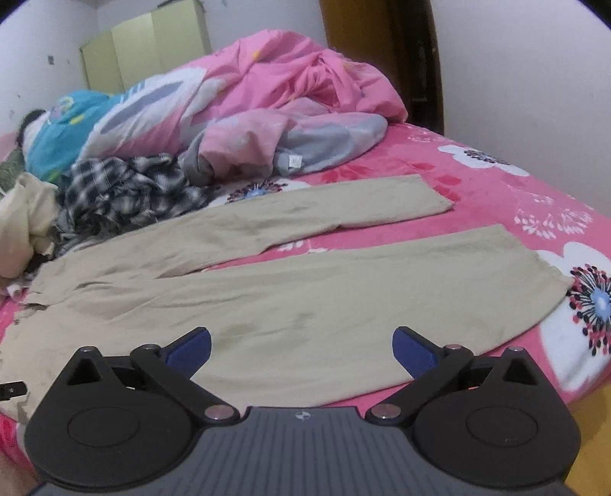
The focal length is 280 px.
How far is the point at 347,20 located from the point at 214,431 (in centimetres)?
256.5

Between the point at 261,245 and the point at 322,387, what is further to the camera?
the point at 261,245

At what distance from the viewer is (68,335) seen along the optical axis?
0.984 feet

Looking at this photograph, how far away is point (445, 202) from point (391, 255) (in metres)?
0.180

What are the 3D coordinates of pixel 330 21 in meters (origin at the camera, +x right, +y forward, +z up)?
(0.210, 1.618, 1.869)

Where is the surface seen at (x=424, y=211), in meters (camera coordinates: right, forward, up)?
(0.184, 0.406, 0.078)

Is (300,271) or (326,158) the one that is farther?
(326,158)

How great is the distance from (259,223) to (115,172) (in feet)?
1.319

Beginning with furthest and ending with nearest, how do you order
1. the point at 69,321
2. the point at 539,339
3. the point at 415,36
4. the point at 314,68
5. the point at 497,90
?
the point at 415,36
the point at 497,90
the point at 314,68
the point at 69,321
the point at 539,339

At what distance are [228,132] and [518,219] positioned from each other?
0.575 meters

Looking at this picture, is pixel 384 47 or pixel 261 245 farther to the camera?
pixel 384 47

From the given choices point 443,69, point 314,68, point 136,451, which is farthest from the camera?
point 443,69

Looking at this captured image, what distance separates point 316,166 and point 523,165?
121.9 cm

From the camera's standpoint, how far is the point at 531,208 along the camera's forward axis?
1.188ft

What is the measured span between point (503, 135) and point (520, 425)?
5.516 feet

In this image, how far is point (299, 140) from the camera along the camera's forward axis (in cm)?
61.7

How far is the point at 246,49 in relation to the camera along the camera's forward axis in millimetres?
742

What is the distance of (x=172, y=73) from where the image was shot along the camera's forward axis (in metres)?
0.641

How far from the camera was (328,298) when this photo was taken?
287mm

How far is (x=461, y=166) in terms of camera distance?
0.547m

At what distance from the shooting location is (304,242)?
1.289ft

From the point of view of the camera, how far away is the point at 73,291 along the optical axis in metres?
0.368

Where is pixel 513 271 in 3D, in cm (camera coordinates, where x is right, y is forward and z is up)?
(23.8, 26.0, -1.0)
